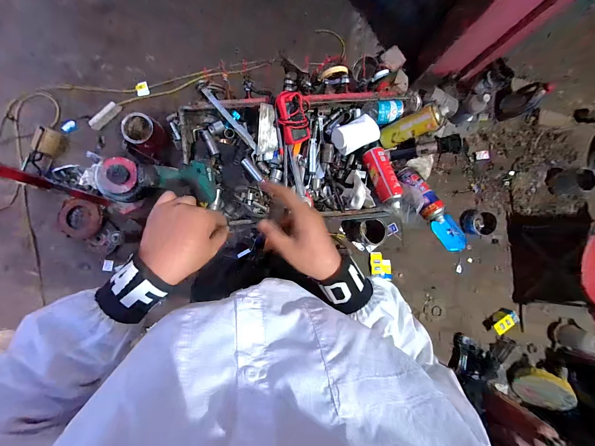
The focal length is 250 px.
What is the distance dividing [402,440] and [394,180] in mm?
622

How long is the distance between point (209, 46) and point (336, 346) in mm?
1963

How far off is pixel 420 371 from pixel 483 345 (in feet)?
5.876

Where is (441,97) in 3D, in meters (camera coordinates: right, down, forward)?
(0.819, -0.716, 1.437)

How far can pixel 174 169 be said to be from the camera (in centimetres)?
63.6

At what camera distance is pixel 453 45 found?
1.237 metres

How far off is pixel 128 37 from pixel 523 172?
256.5 cm

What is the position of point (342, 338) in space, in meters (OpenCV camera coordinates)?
(0.045, 0.118, 0.257)

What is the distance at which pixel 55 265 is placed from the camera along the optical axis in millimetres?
1384

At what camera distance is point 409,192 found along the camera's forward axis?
2.344 feet

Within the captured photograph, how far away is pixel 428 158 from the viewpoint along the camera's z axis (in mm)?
736

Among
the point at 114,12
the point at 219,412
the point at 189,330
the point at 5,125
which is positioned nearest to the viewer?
the point at 219,412

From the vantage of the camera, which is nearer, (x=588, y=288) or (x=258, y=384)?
(x=258, y=384)

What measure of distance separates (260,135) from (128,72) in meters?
1.400

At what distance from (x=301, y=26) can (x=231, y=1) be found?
44.5cm

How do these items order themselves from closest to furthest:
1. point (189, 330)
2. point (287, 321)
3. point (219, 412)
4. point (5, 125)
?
point (219, 412) < point (189, 330) < point (287, 321) < point (5, 125)

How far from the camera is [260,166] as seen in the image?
0.764m

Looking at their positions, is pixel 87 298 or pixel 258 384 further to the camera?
pixel 87 298

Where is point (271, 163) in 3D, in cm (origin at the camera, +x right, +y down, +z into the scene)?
(-7.9, -18.0, 76.6)

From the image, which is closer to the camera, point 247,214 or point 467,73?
point 247,214

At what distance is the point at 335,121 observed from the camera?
2.567 ft

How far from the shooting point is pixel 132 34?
153.2 centimetres

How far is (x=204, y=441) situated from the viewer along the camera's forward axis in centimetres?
18.6
